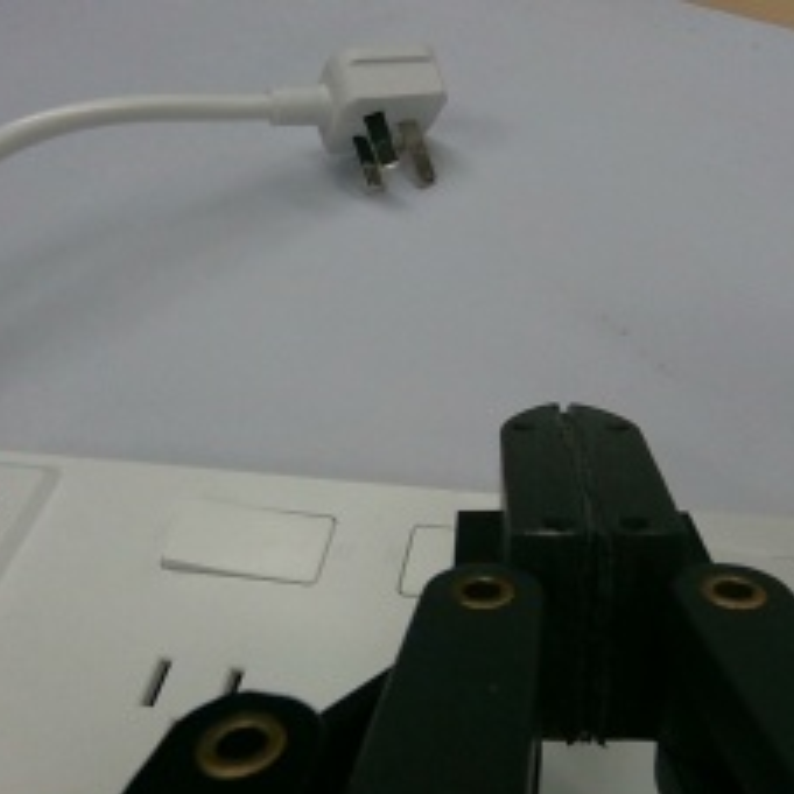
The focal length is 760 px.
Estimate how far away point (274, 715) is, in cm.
5.8
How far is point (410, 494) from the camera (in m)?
0.139
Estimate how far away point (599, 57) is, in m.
0.290
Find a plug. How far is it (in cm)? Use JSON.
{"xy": [372, 103], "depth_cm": 22.5}
